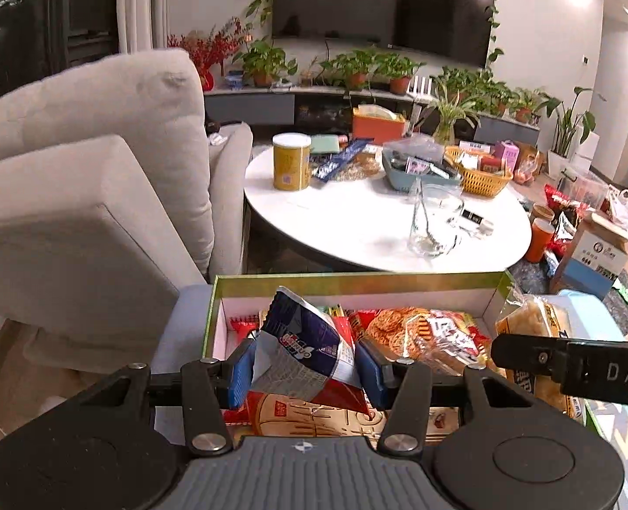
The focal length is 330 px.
Query: Locate any box with one point.
Result: (x=348, y=284)
Query: At which pixel can you see the round white table, and how far away, in centimeters?
Result: (x=369, y=226), 63.6 centimeters
Query: If you measured straight from point (x=223, y=502) to point (x=314, y=164) with a ruler, what would you get? Use centimeters.
Result: 79.6 centimeters
Query: I need to know if the yellow basket is closer than 30 centimeters to the camera. Answer yes or no.
Result: no
Query: Point to a yellow can.
Result: (x=290, y=160)
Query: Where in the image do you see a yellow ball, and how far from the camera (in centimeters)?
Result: This image doesn't seem to have a yellow ball in it.
Query: What's the camera's distance to point (x=425, y=54)? Use centimeters.
Result: It's roughly 193.0 centimeters from the lens.
